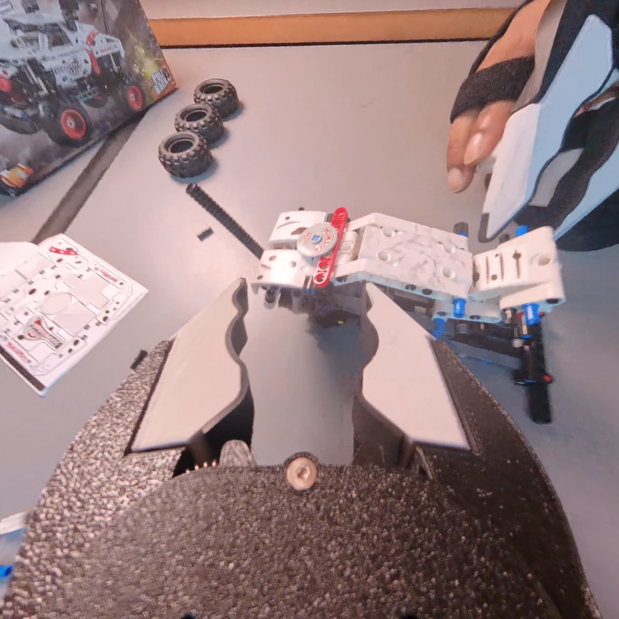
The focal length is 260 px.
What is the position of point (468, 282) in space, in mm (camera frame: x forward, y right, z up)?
(132, 81, 14)

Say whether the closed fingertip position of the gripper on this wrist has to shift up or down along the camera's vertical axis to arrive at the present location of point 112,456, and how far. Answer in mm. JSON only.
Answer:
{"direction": "down", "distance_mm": 47}

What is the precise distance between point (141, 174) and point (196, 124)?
0.086 meters

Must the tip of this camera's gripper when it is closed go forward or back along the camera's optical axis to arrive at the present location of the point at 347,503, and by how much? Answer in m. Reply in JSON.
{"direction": "back", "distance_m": 0.105}

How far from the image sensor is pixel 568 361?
187 millimetres

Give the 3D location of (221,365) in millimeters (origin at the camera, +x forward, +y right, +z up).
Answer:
(82, -28, -18)

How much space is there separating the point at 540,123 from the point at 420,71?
0.348 m

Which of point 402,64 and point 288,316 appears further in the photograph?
point 402,64

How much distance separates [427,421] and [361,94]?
430 millimetres

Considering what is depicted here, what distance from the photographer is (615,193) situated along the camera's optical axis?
0.223 m

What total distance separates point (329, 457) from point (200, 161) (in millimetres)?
314

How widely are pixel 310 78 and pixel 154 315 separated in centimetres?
39.8

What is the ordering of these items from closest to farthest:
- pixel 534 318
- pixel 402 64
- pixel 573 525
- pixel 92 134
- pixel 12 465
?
pixel 534 318, pixel 573 525, pixel 12 465, pixel 92 134, pixel 402 64

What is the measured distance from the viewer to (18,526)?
15.5cm

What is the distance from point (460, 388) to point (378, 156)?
0.974ft

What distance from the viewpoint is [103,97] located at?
31.9 cm

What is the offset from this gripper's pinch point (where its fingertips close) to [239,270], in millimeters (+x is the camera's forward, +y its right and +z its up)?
(85, -64, 21)

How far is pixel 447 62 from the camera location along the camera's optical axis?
0.373 m

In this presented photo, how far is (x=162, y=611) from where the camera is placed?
3.7cm

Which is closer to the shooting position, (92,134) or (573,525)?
(573,525)

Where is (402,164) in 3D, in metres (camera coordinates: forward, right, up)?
(0.287, 0.102, 0.160)

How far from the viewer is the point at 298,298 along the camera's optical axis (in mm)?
155

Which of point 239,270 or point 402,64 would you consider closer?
point 239,270

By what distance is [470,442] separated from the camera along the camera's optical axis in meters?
0.062

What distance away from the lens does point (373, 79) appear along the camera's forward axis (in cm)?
36.6

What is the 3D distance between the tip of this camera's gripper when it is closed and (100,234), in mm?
251

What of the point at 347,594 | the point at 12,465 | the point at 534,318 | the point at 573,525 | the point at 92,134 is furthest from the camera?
the point at 92,134
